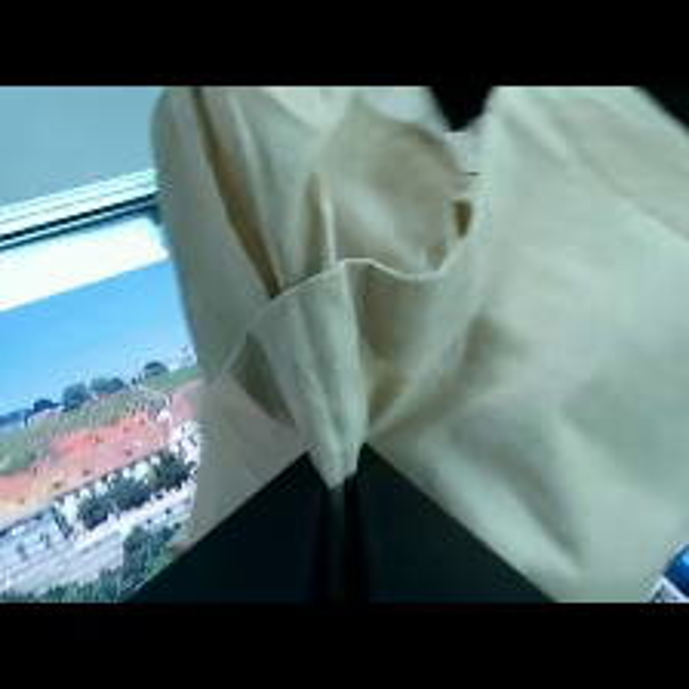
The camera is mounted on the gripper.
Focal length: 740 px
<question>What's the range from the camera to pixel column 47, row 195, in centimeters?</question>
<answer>about 92.1 cm</answer>
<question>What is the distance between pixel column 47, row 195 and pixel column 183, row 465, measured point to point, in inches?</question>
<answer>about 16.7 in</answer>
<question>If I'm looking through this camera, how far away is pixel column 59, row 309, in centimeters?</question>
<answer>about 83.5 cm</answer>
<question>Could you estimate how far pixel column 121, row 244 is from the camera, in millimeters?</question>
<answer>about 917 mm</answer>
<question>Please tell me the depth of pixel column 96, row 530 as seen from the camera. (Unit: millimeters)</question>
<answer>about 656 mm</answer>
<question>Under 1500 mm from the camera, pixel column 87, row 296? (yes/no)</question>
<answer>yes</answer>
